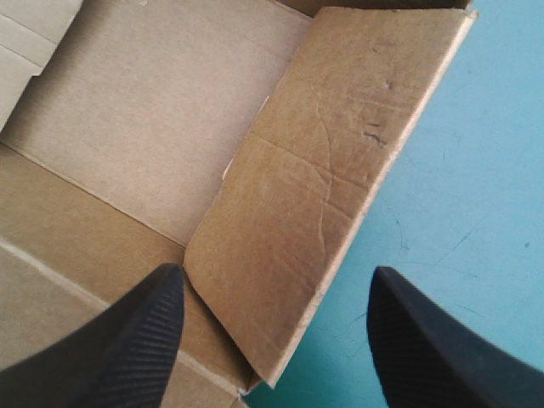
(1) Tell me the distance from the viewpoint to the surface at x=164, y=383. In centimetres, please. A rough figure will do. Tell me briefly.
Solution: From where the picture was taken, the surface at x=164, y=383 is about 11 centimetres away.
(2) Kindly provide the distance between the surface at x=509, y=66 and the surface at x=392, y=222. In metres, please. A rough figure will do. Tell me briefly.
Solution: Measured point to point, the surface at x=509, y=66 and the surface at x=392, y=222 are 0.12 metres apart.
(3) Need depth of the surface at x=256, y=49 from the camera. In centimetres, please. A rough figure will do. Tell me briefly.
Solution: From the viewpoint of this photo, the surface at x=256, y=49 is 27 centimetres away.
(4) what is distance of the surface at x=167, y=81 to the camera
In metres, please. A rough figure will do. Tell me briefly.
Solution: The surface at x=167, y=81 lies at roughly 0.28 metres from the camera.
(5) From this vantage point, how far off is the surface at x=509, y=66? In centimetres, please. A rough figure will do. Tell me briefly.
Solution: Relative to the camera, the surface at x=509, y=66 sits at a depth of 27 centimetres.
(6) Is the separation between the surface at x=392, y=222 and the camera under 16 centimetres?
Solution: no
